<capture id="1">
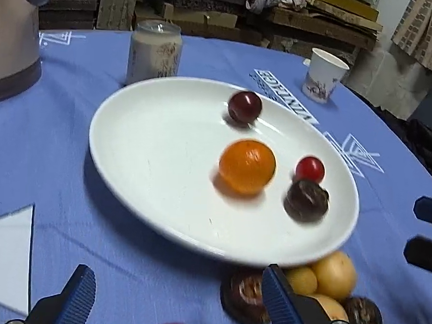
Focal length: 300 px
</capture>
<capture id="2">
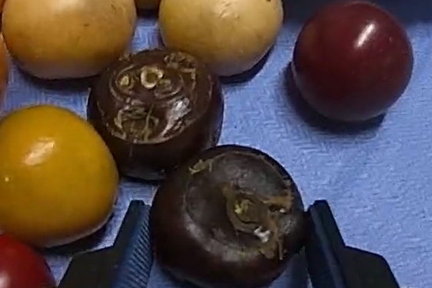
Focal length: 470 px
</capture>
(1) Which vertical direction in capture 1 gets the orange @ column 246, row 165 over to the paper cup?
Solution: up
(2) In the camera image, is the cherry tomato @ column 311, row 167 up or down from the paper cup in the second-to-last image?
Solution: down
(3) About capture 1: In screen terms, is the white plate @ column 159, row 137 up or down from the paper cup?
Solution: down
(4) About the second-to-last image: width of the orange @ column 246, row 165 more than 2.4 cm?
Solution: yes
